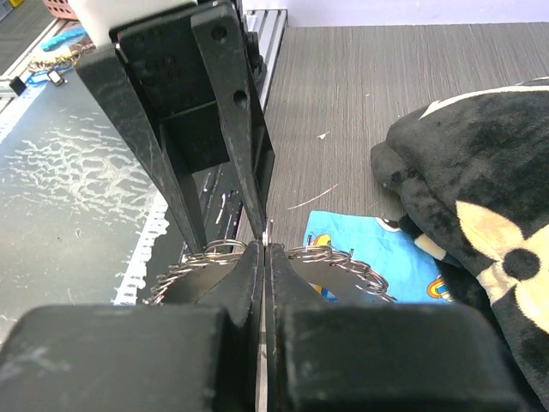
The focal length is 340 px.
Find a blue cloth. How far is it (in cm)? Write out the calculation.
Location: (380, 245)
Edge pixels: (313, 211), (448, 293)
Size in the image = √((448 - 313)² + (293 - 211)²) = 158 px
Real size ≈ 18.3 cm
Distance = focal length · real size / size in the image = 340 · 18.3 / 158 = 39.4 cm
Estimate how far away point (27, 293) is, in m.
0.424
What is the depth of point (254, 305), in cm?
8.1
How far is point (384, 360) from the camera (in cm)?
3.1
